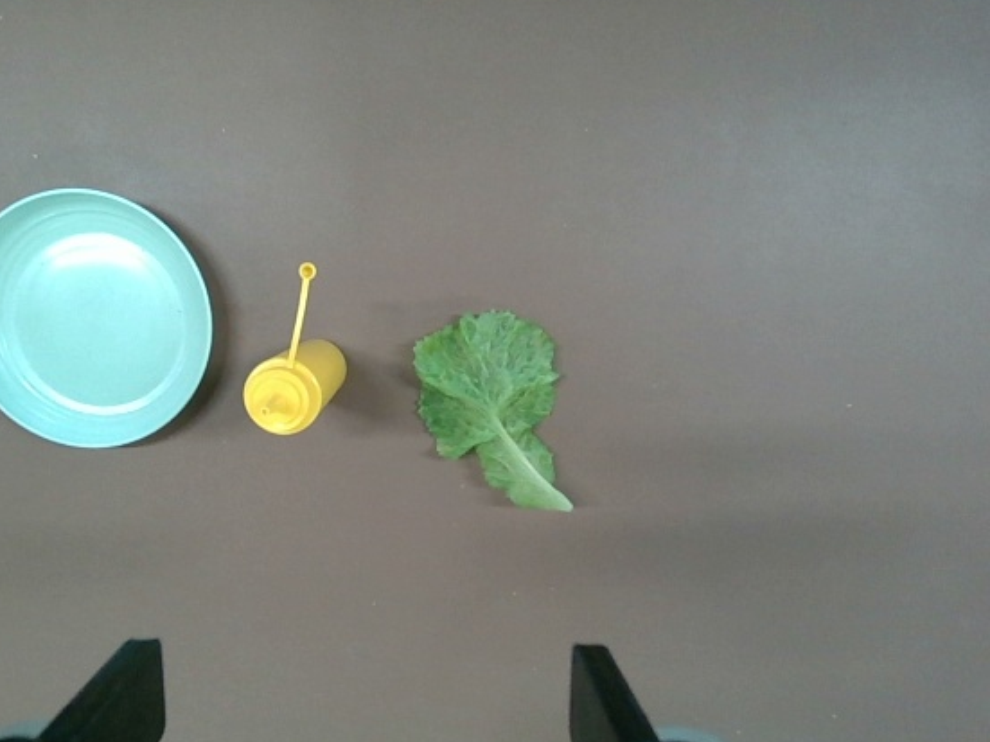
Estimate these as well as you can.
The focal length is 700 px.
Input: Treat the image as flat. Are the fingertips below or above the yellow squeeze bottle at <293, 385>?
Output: Below
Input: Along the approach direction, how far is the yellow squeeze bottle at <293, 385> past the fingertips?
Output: About 10.0 in
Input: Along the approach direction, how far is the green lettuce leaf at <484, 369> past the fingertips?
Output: About 15.2 in
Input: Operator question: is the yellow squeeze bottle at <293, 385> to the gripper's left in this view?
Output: Yes
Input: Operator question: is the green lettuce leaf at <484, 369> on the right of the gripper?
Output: Yes
